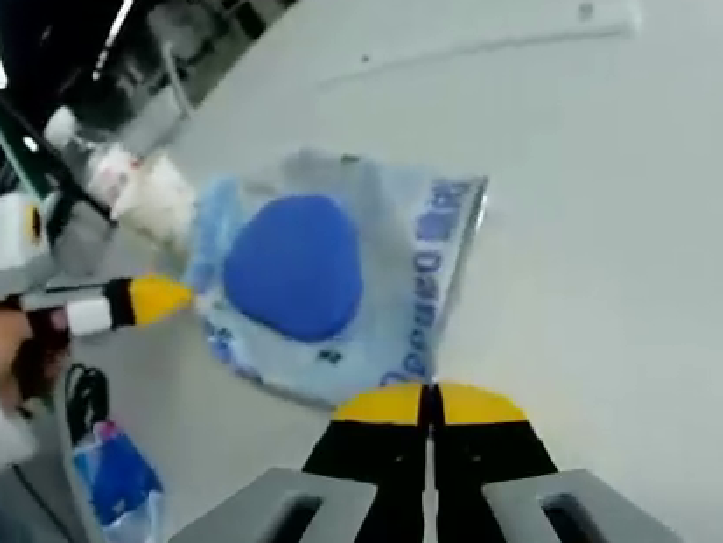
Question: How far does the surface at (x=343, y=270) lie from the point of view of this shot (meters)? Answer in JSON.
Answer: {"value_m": 0.167}

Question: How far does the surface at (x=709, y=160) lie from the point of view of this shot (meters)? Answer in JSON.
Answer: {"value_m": 0.094}

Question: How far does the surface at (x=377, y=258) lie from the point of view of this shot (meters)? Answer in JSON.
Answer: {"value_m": 0.159}

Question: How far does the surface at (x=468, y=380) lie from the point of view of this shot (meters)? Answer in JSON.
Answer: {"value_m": 0.124}

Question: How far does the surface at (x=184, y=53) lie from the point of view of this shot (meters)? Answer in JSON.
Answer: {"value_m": 3.369}

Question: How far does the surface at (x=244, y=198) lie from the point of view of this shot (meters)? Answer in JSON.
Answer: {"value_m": 0.254}

